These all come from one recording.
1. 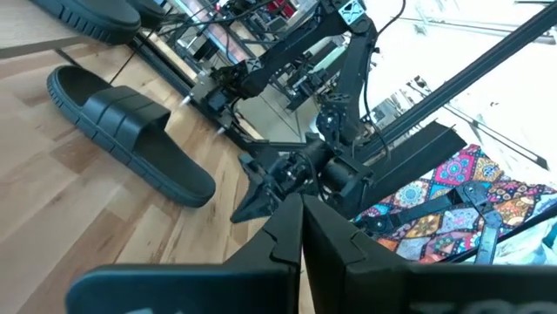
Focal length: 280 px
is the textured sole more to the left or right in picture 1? left
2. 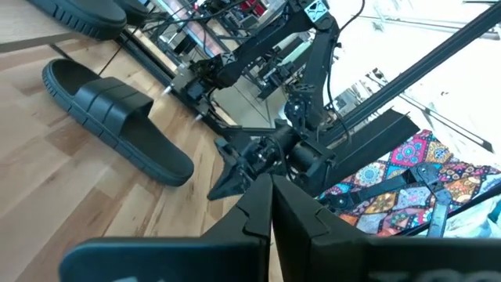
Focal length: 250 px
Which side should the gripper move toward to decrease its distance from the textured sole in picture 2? left
